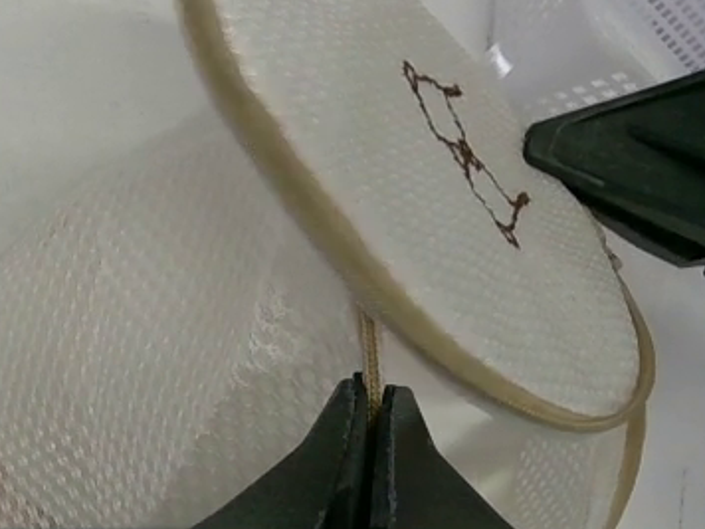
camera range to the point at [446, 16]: 0.494 m.
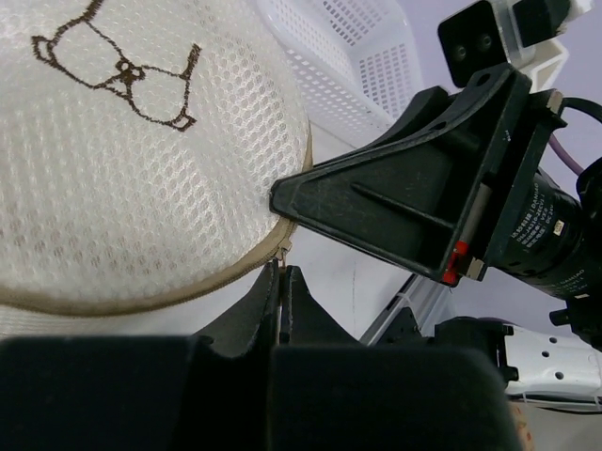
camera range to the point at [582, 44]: 0.502 m.
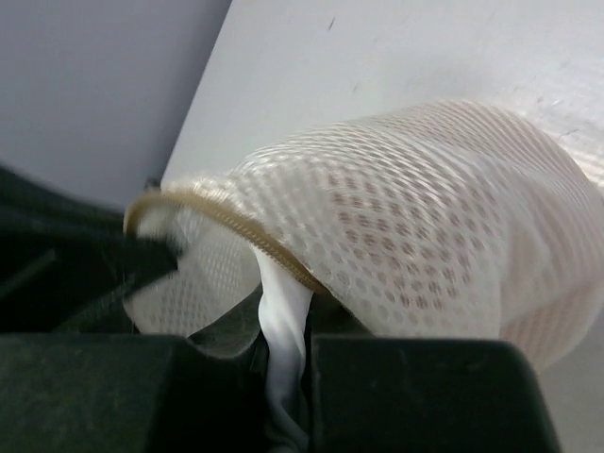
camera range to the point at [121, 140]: 0.557 m.
